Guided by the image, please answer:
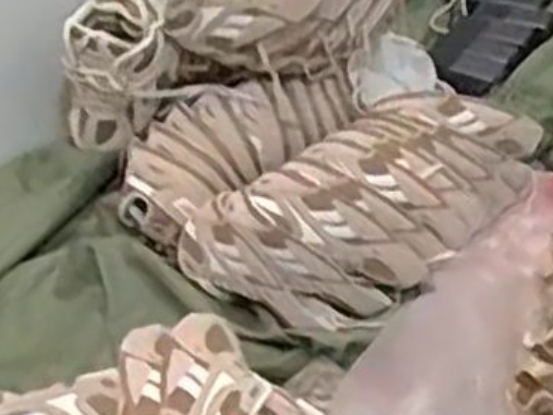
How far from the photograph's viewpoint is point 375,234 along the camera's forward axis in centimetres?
117.4

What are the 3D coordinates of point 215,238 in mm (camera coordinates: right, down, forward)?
(-69, 36, 1148)

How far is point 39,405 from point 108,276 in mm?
297

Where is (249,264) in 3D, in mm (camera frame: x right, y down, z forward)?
(-30, 66, 1156)

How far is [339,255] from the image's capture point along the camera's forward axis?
45.93 inches

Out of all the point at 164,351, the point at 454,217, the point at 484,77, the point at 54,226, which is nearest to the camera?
the point at 164,351

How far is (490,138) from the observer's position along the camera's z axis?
1.271m

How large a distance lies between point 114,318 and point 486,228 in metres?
0.470

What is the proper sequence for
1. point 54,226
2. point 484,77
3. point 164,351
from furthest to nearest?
point 484,77
point 54,226
point 164,351

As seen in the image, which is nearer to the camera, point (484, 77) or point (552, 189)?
point (552, 189)

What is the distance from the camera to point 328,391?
1.043m

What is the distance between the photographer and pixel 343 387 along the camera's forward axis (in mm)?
1002

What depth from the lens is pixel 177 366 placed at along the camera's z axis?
966 millimetres

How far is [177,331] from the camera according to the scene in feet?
3.305

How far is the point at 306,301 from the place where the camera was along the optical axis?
3.759 feet

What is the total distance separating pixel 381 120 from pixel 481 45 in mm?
379

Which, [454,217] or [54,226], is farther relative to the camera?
[54,226]

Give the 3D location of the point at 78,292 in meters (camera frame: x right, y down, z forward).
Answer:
(-0.245, 0.107, 1.262)

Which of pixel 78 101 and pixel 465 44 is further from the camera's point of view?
pixel 465 44

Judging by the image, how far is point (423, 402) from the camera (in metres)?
0.945

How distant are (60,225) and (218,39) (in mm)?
328

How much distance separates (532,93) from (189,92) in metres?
0.488

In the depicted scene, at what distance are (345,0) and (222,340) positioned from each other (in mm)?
454
